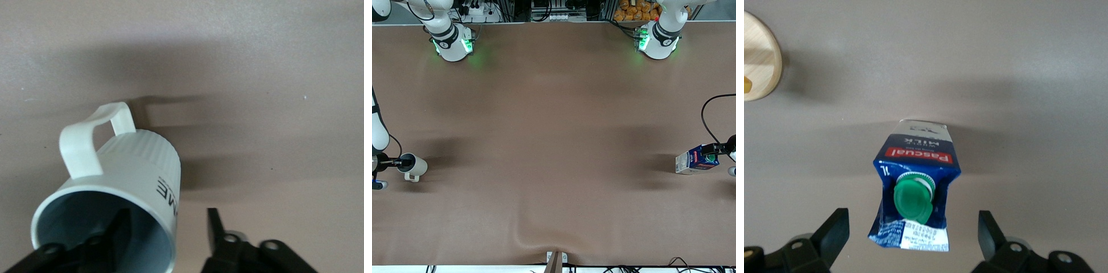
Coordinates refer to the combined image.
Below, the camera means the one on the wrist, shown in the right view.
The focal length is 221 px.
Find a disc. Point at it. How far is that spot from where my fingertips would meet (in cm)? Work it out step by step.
Where the fingertips would meet: pixel (913, 222), depth ≈ 16.4 cm
Disc: pixel (758, 58), depth ≈ 31.7 cm
Forward = object depth - fingertip depth = 31.7 - 16.4 = 15.3 cm
Right of the fingertips ≈ -23.5 cm
Down from the fingertips ≈ -18.0 cm
Total distance = sqrt(forward^2 + right^2 + down^2) = sqrt(15.3^2 + (-23.5)^2 + (-18.0)^2) = 33.3 cm
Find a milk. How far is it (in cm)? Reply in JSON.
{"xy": [918, 171], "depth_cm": 17.3}
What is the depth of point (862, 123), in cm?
35.4
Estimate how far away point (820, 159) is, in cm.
37.0
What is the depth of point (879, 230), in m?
0.175
